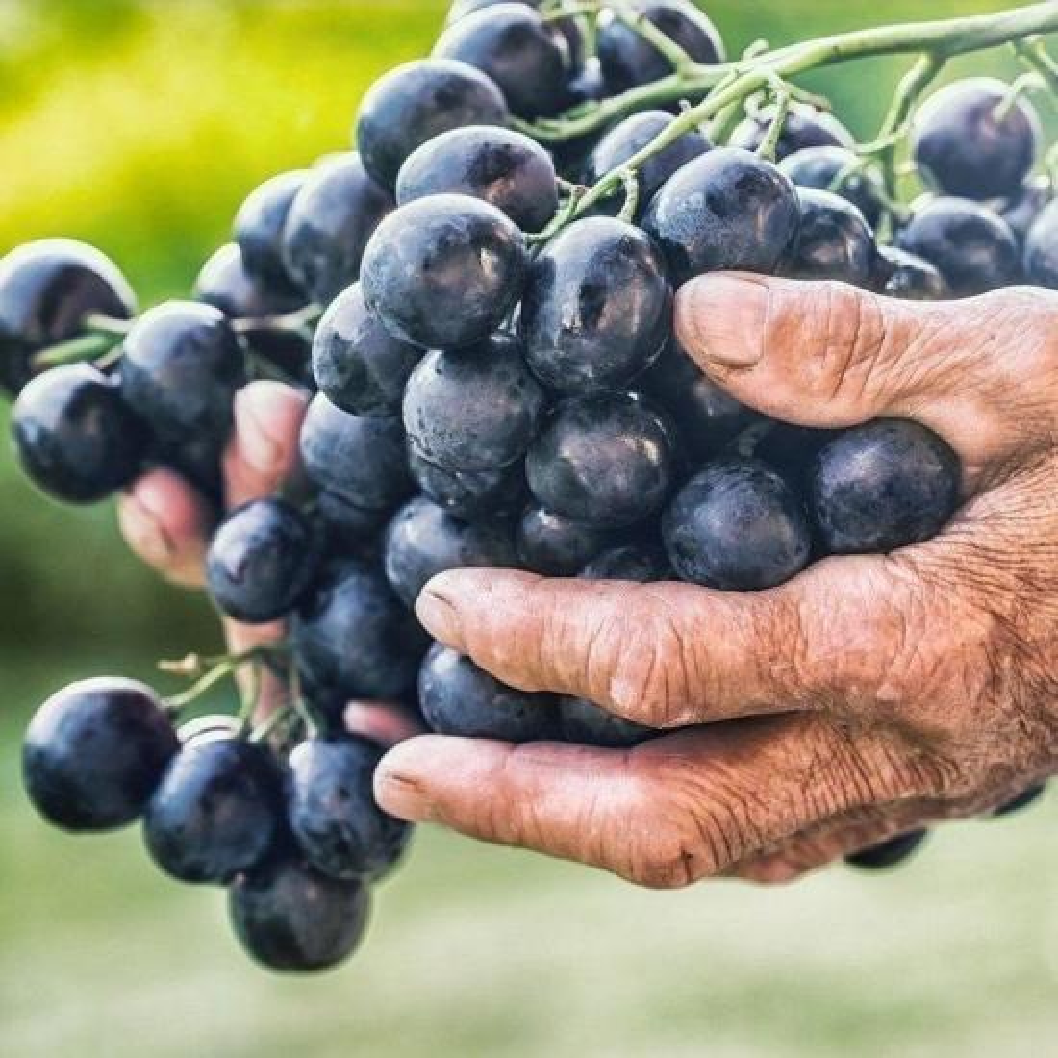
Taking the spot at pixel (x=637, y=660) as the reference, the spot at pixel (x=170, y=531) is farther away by 96 mm.
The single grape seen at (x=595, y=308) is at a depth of 333 mm.
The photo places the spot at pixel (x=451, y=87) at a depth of 382 mm.
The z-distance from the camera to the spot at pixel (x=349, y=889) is 423 mm.
